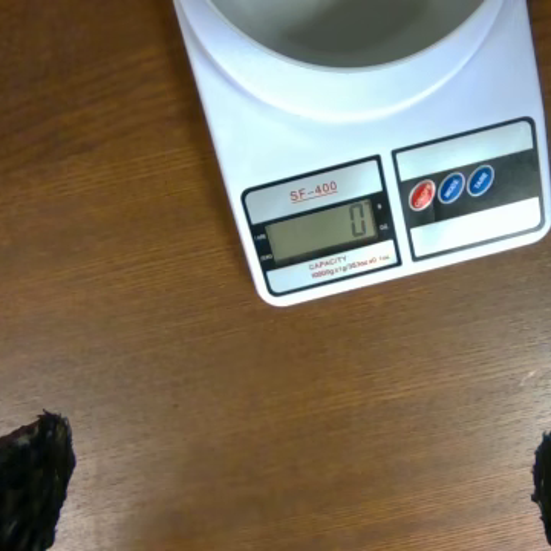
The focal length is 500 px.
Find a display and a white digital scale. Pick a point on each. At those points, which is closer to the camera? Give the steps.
Display: at (328, 228), depth ≈ 24.3 cm
White digital scale: at (371, 94), depth ≈ 21.6 cm
Compare the depths: 21.6 < 24.3
Closer: white digital scale
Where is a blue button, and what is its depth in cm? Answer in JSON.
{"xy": [481, 181], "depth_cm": 23.9}
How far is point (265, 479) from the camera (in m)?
0.29
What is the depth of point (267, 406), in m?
0.28
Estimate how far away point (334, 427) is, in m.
0.28
